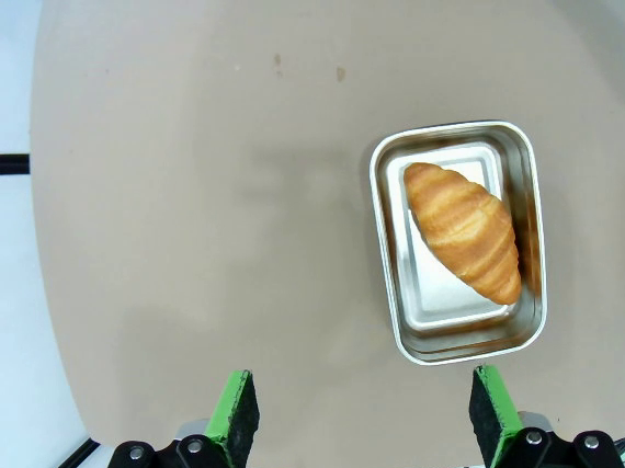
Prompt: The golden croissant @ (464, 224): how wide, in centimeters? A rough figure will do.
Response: 7

